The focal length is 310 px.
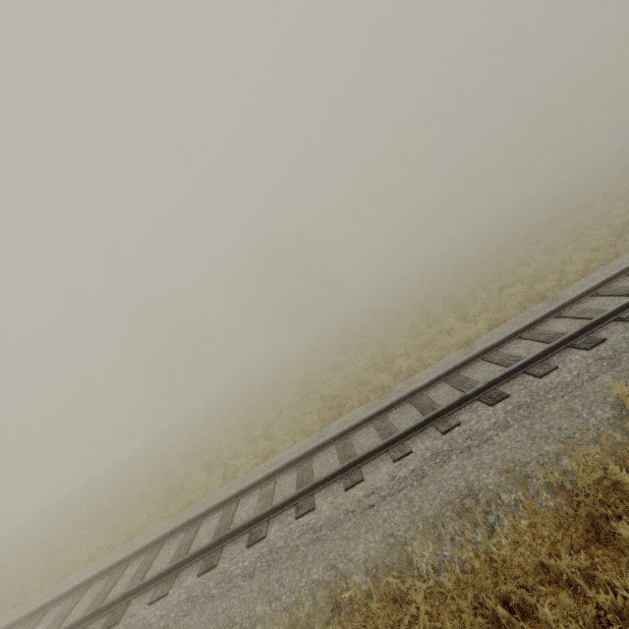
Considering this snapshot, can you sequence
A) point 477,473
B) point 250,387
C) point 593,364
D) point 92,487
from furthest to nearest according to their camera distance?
point 250,387 → point 92,487 → point 593,364 → point 477,473

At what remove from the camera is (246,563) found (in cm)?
569

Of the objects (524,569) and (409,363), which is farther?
(409,363)

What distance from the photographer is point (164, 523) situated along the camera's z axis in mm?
9578

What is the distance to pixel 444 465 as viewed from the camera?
216 inches

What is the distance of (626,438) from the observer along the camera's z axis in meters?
4.36

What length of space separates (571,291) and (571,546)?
8042mm

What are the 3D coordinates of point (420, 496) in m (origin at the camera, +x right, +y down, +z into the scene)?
(1.72, 2.97, 5.12)

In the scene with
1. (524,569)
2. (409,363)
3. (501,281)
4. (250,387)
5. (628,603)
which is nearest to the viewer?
(628,603)

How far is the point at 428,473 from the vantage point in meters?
5.50

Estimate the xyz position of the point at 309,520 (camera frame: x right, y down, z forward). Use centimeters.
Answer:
(-10, 381, 582)

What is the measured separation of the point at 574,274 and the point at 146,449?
1126 inches

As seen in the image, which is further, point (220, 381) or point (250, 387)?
point (220, 381)

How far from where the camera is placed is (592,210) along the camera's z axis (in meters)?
19.0

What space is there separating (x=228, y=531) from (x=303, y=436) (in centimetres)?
429

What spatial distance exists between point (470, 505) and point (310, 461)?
412 cm

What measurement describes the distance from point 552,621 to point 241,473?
9.31 m

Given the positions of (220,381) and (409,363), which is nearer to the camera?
(409,363)

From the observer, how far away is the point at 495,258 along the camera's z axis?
20562 millimetres
